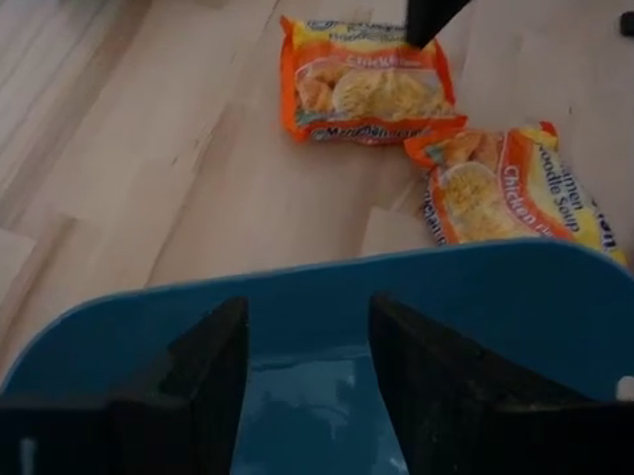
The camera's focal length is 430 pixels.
I'm wondering whether the red-and-yellow noodle packet at <367, 91> is less wide than 20 centimetres. Write 1 for yes and 0 for no. 1
